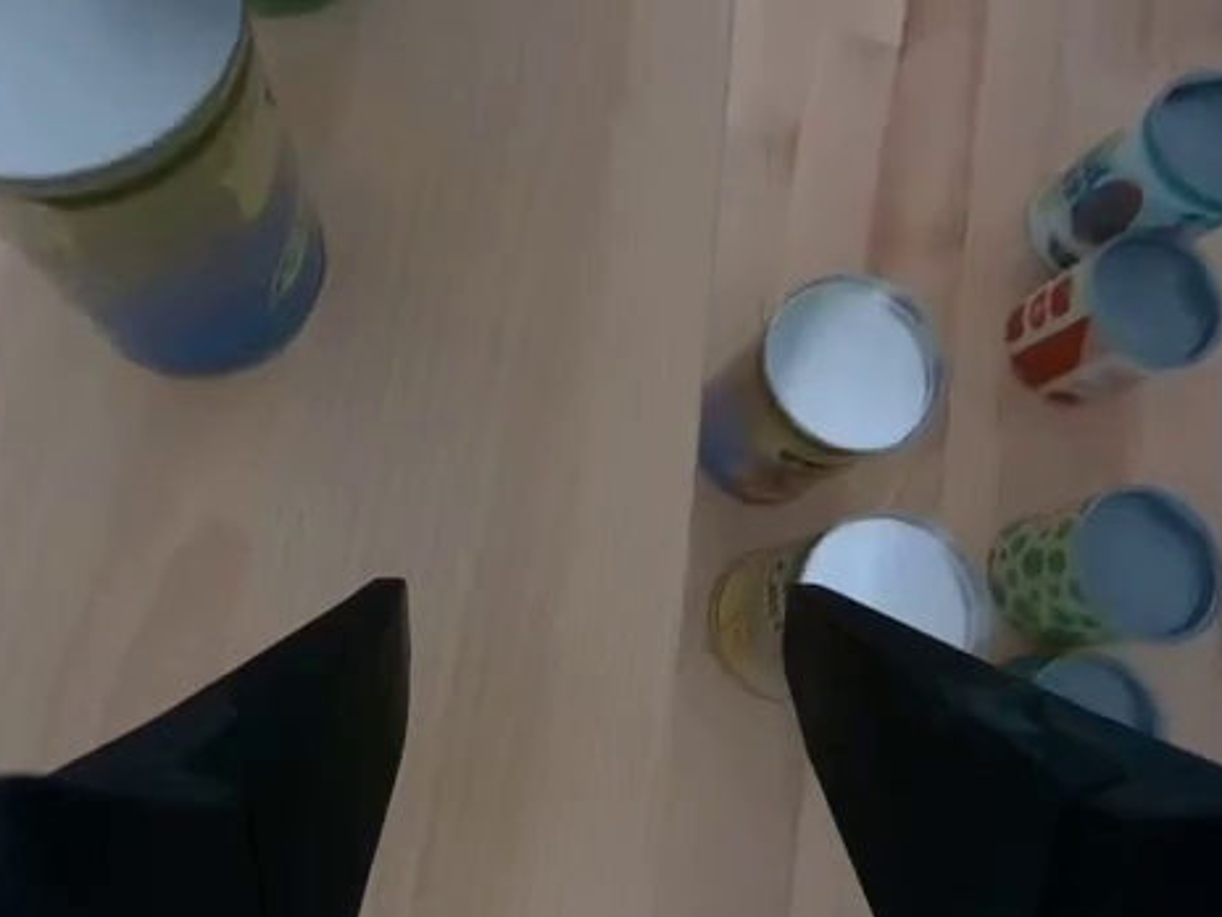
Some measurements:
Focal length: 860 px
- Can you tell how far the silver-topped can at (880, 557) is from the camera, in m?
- 0.289 m
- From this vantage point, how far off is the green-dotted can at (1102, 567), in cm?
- 34.1 cm
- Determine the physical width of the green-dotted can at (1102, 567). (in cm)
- 5.9 cm
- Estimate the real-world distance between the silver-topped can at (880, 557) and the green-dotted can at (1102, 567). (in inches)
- 4.8 in
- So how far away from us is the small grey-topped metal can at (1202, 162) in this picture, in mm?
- 355 mm
